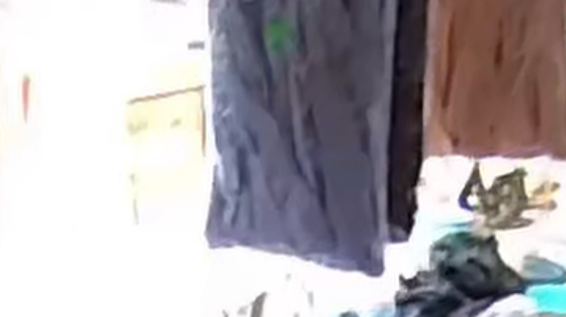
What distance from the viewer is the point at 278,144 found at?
974 millimetres

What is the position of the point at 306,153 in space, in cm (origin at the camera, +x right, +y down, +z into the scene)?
(1.8, -0.3, 96.4)

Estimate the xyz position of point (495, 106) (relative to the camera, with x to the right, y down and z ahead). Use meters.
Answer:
(0.217, -0.053, 1.293)

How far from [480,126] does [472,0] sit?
0.424 feet

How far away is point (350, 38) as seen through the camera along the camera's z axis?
3.070ft

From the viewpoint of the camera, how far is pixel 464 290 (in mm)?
2640

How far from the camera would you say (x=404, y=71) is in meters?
0.973

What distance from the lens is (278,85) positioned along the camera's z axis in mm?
965

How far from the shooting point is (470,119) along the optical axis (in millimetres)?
1294

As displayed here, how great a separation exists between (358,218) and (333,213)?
0.020 meters

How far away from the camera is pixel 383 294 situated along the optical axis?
9.701 ft

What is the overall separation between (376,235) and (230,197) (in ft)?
0.405

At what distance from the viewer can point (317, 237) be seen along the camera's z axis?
970mm

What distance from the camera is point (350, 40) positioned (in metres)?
0.936

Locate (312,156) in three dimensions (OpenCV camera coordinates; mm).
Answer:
(23, -1, 962)
